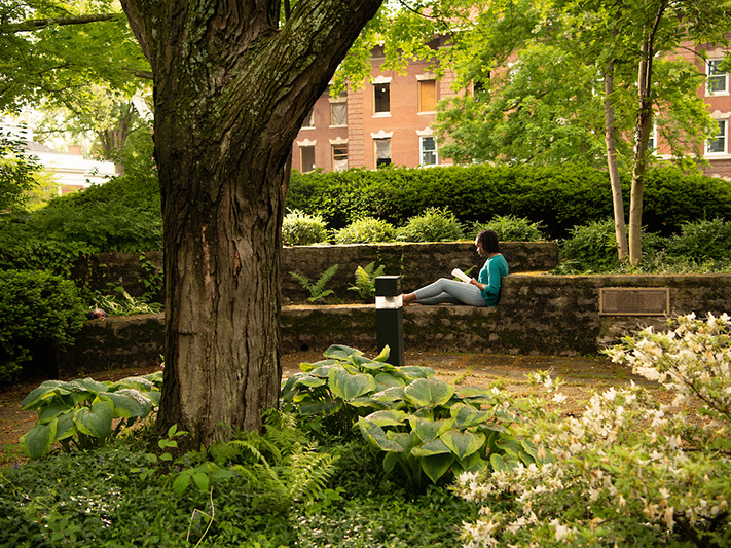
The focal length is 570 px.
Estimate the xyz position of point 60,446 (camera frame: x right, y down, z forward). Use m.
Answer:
(-2.11, 1.19, 3.86)

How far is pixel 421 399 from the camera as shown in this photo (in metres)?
3.24

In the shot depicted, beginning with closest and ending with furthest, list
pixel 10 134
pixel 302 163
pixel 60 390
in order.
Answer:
pixel 60 390 → pixel 10 134 → pixel 302 163

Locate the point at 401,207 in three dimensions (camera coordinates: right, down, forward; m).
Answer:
(0.70, -1.31, 11.19)

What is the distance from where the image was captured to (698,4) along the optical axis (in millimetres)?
6710

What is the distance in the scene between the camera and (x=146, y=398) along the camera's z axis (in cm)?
335

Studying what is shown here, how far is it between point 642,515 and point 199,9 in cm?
307

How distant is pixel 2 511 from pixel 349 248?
255 inches

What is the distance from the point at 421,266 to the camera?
848 centimetres

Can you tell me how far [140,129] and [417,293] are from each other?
8546 millimetres

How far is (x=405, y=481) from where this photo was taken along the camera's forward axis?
120 inches

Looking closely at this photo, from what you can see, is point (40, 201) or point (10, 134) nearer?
point (10, 134)

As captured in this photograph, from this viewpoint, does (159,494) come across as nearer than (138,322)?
Yes

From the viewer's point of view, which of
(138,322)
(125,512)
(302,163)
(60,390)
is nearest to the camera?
(125,512)

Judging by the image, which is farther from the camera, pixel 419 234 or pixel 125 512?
pixel 419 234

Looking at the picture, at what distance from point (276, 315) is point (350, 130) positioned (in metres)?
29.5

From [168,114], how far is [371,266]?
5518 mm

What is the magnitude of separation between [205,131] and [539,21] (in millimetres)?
14774

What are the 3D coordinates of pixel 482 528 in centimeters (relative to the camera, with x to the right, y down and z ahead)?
(39, 84, 189)

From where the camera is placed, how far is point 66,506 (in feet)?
8.16

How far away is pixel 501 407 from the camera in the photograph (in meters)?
2.36

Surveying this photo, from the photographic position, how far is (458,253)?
8362 millimetres

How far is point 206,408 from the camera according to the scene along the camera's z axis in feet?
10.2
